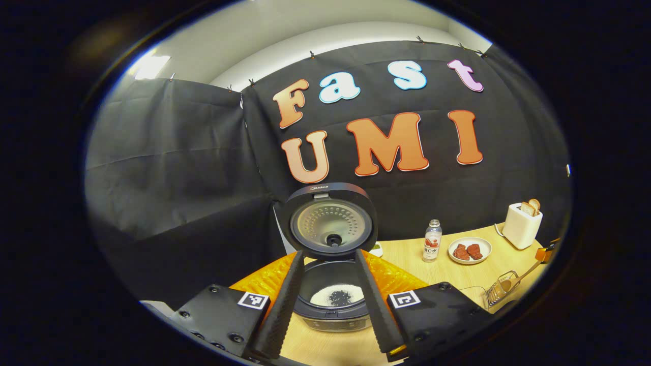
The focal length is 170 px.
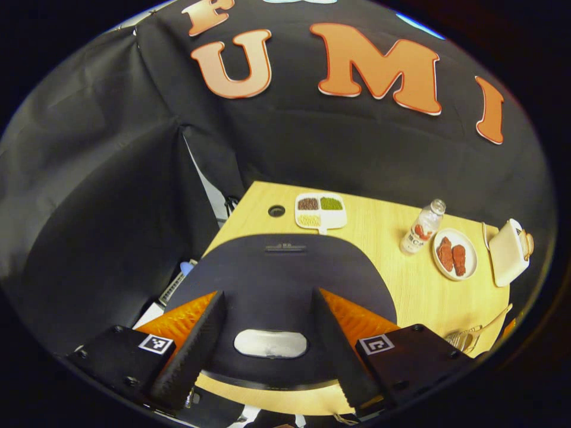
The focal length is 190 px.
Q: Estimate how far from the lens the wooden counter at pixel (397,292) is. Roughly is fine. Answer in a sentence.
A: The distance between the lens and the wooden counter at pixel (397,292) is 37 centimetres.
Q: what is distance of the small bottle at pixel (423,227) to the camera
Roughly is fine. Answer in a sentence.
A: From the look of it, the small bottle at pixel (423,227) is 36 centimetres from the camera.
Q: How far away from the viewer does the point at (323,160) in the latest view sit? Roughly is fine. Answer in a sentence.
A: Looking through the camera, the point at (323,160) in the latest view is about 60 centimetres away.
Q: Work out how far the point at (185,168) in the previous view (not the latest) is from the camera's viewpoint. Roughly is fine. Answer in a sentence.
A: The photo places the point at (185,168) in the previous view (not the latest) at a depth of 59 centimetres.
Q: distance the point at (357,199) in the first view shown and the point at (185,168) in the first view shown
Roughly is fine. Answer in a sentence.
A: The distance from the point at (357,199) in the first view shown to the point at (185,168) in the first view shown is 82 centimetres.
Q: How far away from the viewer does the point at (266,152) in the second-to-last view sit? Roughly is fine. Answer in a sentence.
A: The distance from the camera to the point at (266,152) in the second-to-last view comes out to 102 centimetres.
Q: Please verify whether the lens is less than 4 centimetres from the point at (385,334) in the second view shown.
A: no
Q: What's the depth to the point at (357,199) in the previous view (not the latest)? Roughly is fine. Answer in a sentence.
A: Measured from the camera, the point at (357,199) in the previous view (not the latest) is 32 centimetres away.
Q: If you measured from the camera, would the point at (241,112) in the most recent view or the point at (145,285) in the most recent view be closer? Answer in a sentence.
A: Of the point at (241,112) in the most recent view and the point at (145,285) in the most recent view, nearest the camera position is the point at (241,112) in the most recent view.
